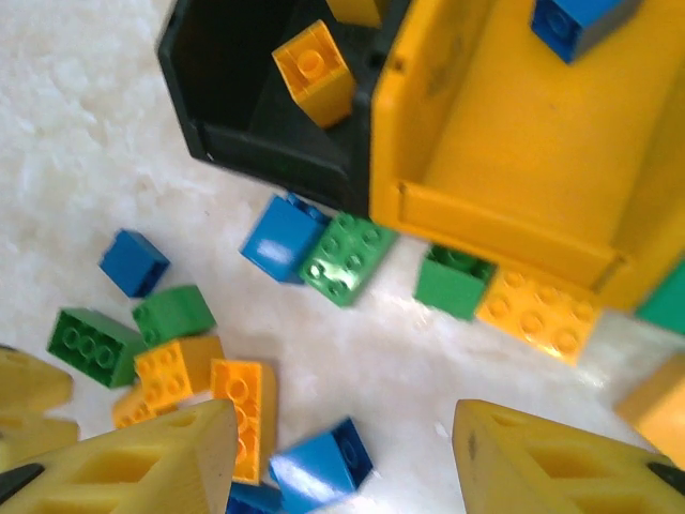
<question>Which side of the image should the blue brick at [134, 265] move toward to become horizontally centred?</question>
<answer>right</answer>
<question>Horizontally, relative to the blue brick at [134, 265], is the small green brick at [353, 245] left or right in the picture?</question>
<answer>right</answer>
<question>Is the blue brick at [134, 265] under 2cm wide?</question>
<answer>No.</answer>
